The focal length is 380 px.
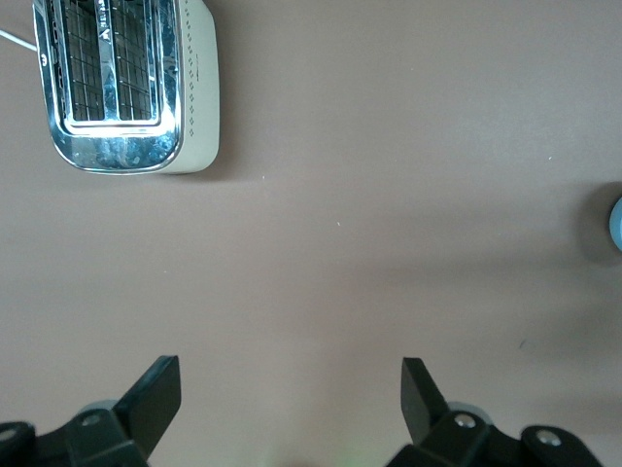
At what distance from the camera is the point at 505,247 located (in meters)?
0.607

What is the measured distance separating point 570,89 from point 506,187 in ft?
0.553

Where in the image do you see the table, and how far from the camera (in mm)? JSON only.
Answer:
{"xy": [289, 379], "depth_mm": 655}

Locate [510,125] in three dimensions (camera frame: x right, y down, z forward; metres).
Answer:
(0.302, -0.173, 0.574)

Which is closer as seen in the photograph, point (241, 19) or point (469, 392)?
point (241, 19)

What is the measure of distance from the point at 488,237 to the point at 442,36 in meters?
0.316

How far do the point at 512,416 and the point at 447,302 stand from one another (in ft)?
0.815

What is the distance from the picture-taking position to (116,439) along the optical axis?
9.4cm

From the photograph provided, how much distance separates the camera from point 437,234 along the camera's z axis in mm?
606

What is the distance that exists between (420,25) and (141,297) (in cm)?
61.6

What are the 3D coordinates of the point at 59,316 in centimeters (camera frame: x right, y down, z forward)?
(-43.7, 13.6, 64.2)

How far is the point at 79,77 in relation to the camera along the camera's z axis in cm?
42.3

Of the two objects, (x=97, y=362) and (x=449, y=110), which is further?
(x=97, y=362)

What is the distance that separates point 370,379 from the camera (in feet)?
2.140

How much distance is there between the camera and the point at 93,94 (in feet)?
1.443

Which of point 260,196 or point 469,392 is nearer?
point 260,196

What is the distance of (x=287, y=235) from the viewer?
611mm

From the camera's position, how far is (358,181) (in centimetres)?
59.3
